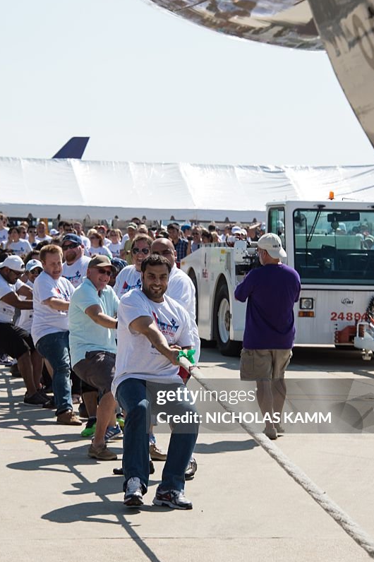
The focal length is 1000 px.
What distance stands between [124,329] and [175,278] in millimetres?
1054

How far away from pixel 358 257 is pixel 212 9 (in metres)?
10.9

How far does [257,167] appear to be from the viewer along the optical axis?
36777 mm

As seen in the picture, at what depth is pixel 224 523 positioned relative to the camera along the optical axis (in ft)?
18.5

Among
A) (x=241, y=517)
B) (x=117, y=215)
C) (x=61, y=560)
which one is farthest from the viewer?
(x=117, y=215)

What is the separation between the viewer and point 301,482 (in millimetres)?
6024

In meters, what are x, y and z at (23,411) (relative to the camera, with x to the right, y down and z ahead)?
(-1.57, 1.26, 9.63)

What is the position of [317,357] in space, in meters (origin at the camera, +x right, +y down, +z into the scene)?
(1.90, 1.11, 14.46)

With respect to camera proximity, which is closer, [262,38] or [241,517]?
[262,38]

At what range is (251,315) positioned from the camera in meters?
8.46

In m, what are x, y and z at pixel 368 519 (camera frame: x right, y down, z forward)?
(1.04, 1.37, 5.72)

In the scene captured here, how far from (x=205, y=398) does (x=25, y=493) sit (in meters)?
3.70

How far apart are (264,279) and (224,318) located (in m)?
6.16

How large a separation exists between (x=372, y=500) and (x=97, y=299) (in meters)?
2.85

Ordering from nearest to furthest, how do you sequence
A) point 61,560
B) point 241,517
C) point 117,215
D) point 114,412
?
point 61,560 < point 241,517 < point 114,412 < point 117,215

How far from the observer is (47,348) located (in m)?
9.26

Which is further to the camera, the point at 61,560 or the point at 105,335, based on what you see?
the point at 105,335

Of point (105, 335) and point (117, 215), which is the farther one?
point (117, 215)

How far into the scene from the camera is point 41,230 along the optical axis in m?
18.2

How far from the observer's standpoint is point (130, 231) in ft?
59.0

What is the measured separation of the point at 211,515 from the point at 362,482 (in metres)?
1.32

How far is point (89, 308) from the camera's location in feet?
25.7

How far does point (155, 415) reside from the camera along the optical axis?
6198 mm
